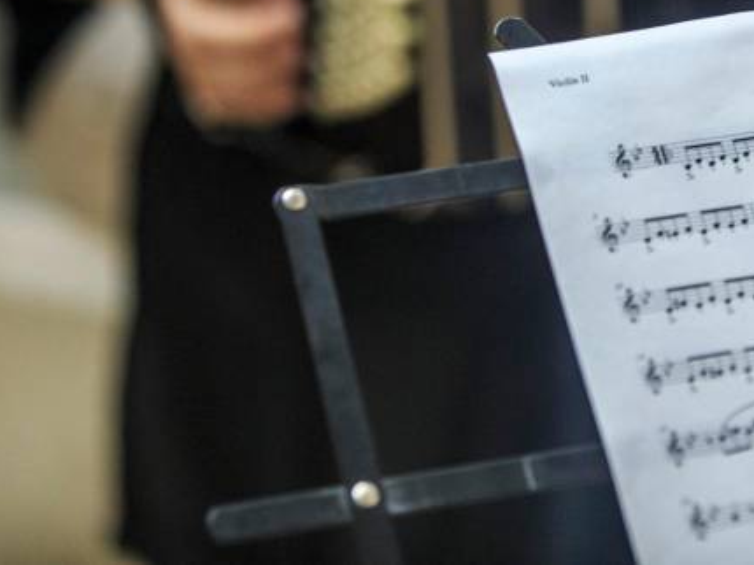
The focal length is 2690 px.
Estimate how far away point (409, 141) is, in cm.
134.7
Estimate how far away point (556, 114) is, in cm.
93.6
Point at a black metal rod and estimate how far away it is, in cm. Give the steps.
Location: (335, 369)
Endpoints: (290, 190), (381, 562)
Size in pixels = √((381 - 290)² + (562 - 190)²) = 383 px
Physical size ≈ 13.5 cm
Depth = focal length · physical size / size in pixels = 2690 · 13.5 / 383 = 94.8 cm
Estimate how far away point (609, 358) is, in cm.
93.4
